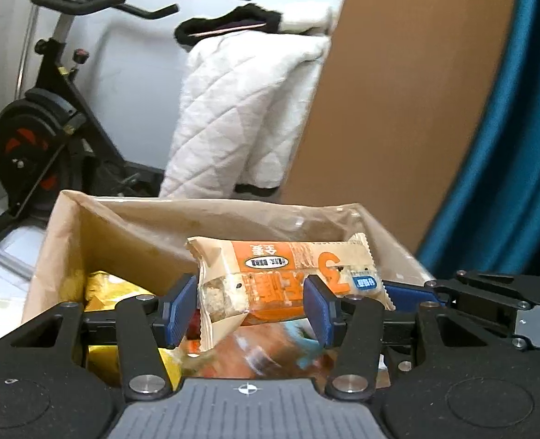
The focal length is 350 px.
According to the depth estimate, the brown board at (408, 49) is 0.49 m from the camera.
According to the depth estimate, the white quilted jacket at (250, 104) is 0.69 m from the camera.
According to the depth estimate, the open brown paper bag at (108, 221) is 0.26 m from the camera.
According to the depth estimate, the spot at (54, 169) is 1.00 m from the camera.
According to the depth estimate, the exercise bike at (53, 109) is 0.90 m from the camera.
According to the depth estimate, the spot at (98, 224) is 0.26 m from the camera.
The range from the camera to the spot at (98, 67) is 1.12 m.
